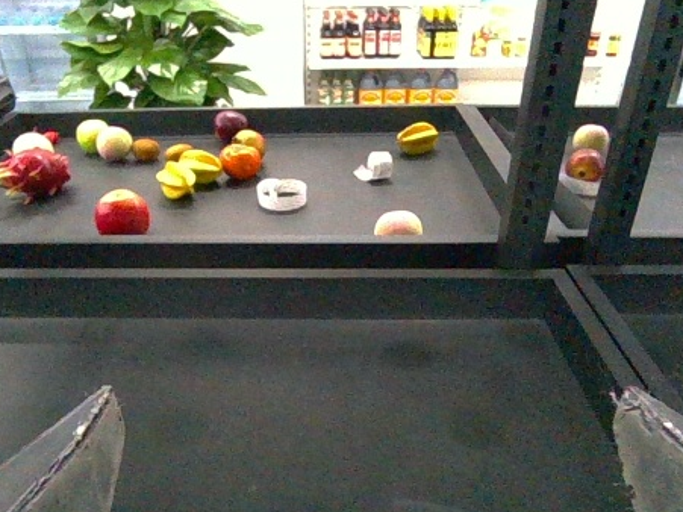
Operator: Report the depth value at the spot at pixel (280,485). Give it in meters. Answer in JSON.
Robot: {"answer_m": 0.608}
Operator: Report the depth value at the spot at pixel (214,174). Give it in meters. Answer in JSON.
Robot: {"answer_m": 1.279}
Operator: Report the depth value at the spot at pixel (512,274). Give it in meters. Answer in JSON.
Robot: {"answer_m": 0.852}
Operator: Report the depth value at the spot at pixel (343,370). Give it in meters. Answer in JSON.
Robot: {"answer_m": 0.760}
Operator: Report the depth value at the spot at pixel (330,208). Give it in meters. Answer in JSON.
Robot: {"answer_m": 1.190}
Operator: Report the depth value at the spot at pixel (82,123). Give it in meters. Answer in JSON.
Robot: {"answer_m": 1.588}
